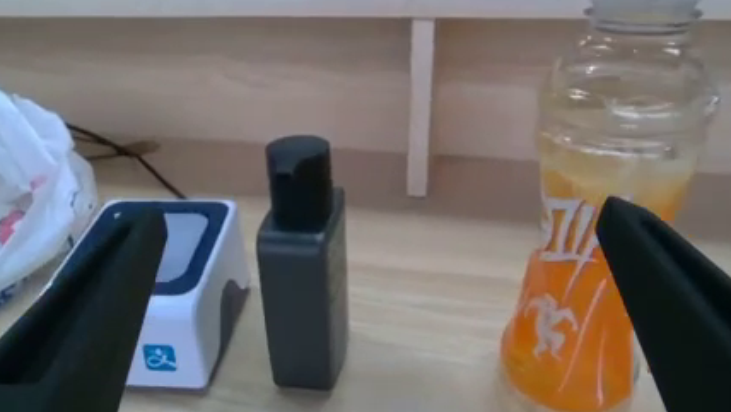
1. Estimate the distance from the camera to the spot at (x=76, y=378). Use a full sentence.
Measured from the camera, the spot at (x=76, y=378) is 3.1 in away.
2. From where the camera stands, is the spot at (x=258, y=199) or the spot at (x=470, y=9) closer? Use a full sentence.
The nearer to the camera, of the spot at (x=258, y=199) and the spot at (x=470, y=9), is the spot at (x=470, y=9).
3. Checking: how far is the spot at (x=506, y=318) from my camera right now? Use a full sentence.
Relative to the camera, the spot at (x=506, y=318) sits at a depth of 14.5 in.
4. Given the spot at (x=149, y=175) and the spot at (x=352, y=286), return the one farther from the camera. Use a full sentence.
Of the spot at (x=149, y=175) and the spot at (x=352, y=286), the more remote from the camera is the spot at (x=149, y=175).
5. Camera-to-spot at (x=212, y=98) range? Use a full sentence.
From the lens, the spot at (x=212, y=98) is about 25.7 in away.
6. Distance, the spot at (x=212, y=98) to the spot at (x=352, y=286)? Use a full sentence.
The 3D distance between the spot at (x=212, y=98) and the spot at (x=352, y=286) comes to 13.8 in.
